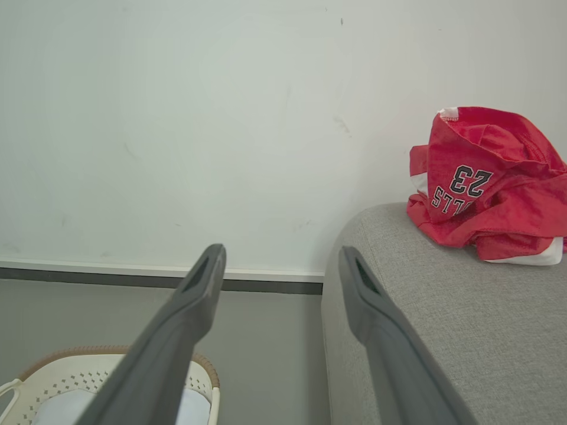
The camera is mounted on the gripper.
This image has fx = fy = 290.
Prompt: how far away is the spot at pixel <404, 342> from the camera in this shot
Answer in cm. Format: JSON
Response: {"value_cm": 6.6}

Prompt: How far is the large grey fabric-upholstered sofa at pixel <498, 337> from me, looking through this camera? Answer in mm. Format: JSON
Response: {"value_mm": 225}

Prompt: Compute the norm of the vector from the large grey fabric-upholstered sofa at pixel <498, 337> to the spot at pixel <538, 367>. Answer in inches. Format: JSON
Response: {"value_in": 1.3}

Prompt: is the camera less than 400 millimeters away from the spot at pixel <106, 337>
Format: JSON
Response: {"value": false}

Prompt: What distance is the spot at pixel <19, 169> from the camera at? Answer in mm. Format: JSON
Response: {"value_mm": 623}

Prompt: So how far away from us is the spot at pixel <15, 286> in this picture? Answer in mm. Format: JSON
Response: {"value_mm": 751}

